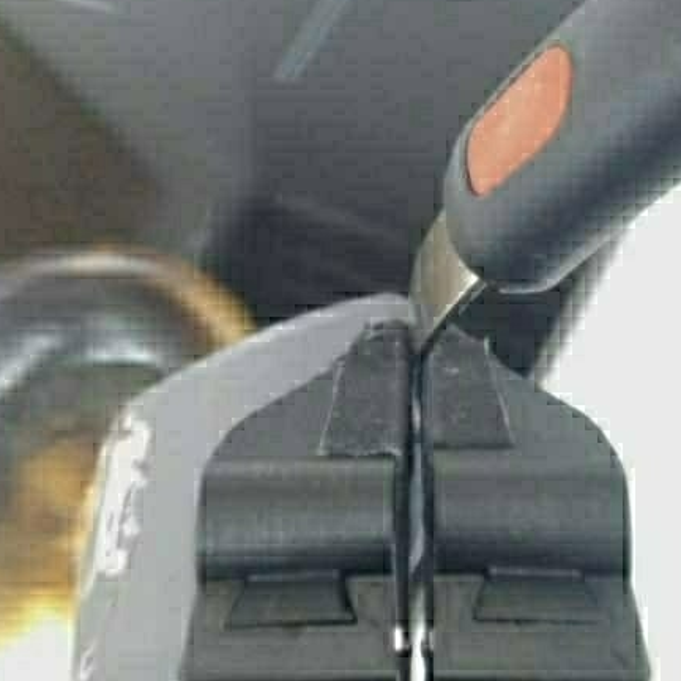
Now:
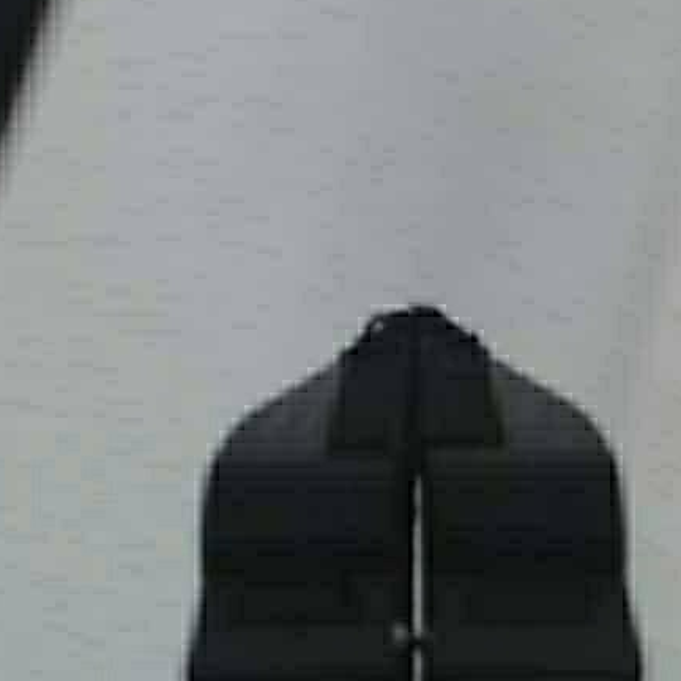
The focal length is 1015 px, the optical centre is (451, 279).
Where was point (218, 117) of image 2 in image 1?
out of view
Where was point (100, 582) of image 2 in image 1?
out of view
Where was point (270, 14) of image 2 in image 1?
out of view
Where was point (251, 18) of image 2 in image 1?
out of view
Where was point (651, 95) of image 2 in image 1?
out of view
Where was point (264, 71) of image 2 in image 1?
out of view
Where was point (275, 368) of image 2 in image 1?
out of view
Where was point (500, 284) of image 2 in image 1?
out of view
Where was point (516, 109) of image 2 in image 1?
out of view
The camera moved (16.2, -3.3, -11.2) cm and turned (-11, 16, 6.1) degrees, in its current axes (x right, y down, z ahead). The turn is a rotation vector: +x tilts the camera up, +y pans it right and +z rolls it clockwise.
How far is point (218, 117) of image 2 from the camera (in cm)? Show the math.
Match in image 1: out of view, so can't triangulate
Depth by eye: about 44.8 cm
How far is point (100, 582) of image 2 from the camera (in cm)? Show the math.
Match in image 1: out of view, so can't triangulate
Depth by eye: about 41.0 cm
